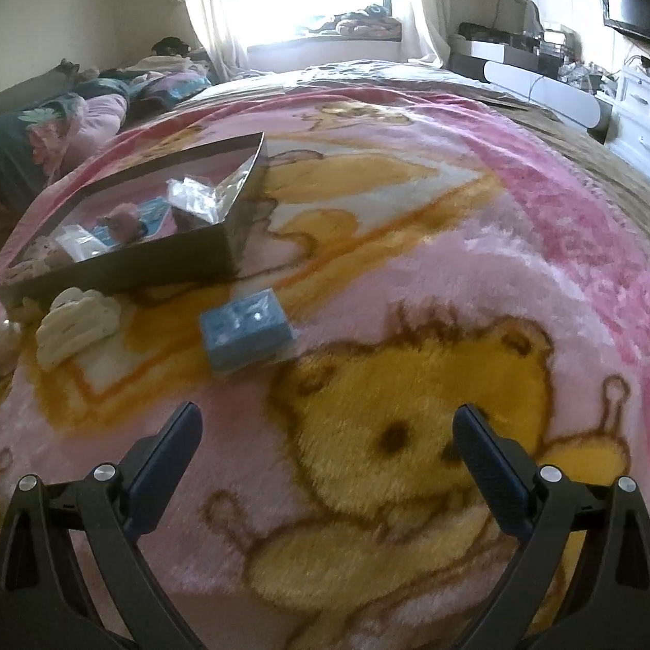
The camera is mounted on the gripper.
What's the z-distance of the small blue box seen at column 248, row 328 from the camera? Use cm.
approximately 14.3 cm

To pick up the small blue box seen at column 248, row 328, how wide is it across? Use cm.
approximately 4.1 cm

